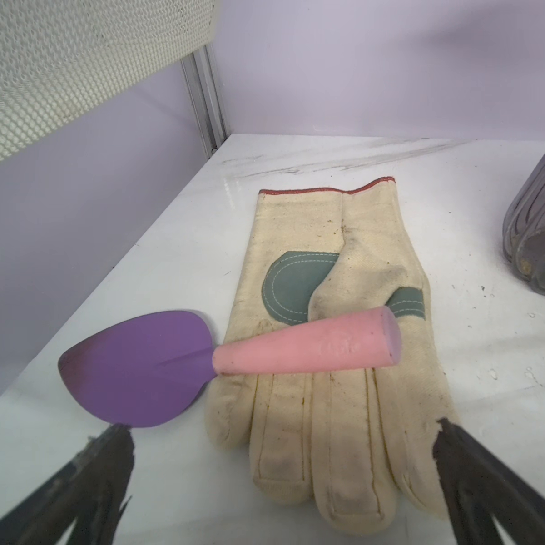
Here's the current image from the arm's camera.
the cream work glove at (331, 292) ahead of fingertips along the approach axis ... 4.3 inches
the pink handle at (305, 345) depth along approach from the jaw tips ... 2.3 inches
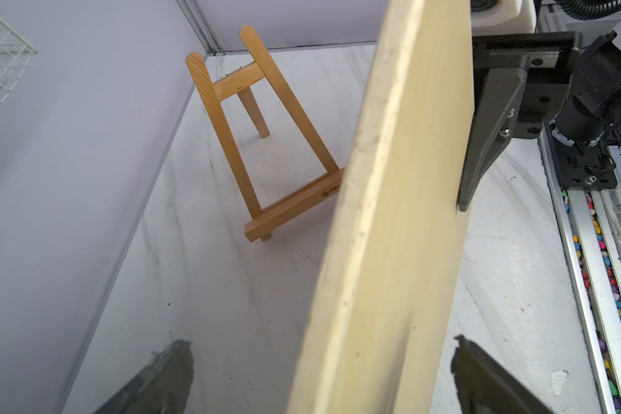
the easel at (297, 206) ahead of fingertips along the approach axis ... 12.9 inches
